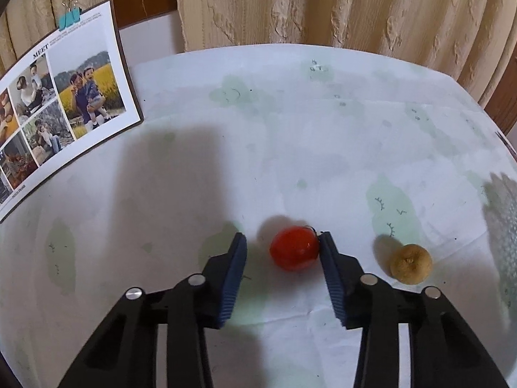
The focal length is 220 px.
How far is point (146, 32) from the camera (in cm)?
38.1
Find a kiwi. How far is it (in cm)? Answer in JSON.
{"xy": [410, 264], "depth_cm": 10.9}
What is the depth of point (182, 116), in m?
0.196
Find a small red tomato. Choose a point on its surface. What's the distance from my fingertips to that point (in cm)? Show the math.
Where the fingertips would meet: at (282, 239), depth ≈ 13.1 cm
Small red tomato: at (294, 249), depth ≈ 11.1 cm
Ahead = object depth - fingertip depth = 11.1 - 13.1 = -2.0 cm
Right of the fingertips ≈ 0.6 cm
Down from the fingertips ≈ 0.1 cm
Straight-line distance = √(ahead² + right² + down²) = √((-2.0)² + 0.6² + 0.1²) = 2.1 cm
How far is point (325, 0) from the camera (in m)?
0.361
